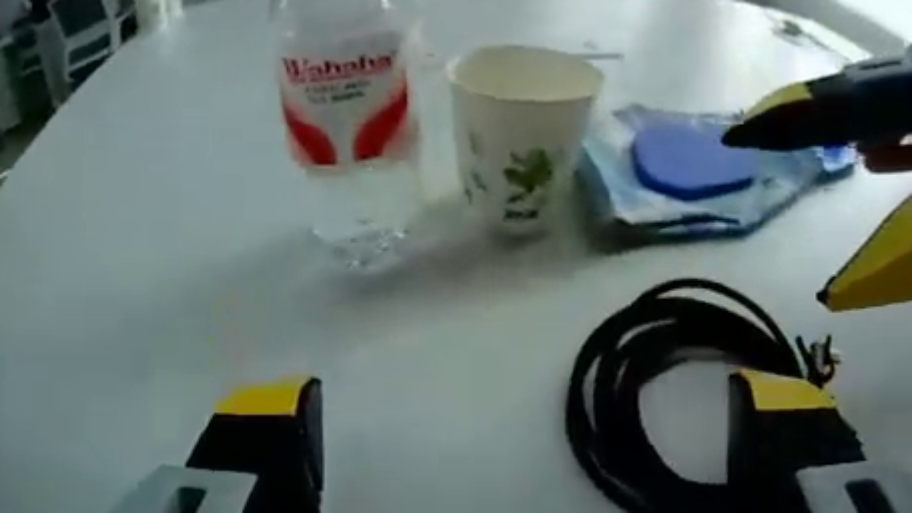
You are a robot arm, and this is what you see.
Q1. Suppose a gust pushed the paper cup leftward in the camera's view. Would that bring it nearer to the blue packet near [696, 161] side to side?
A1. No.

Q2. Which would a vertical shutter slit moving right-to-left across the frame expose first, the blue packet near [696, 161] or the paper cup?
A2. The blue packet.

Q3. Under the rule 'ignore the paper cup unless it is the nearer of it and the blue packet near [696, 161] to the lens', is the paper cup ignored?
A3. No.

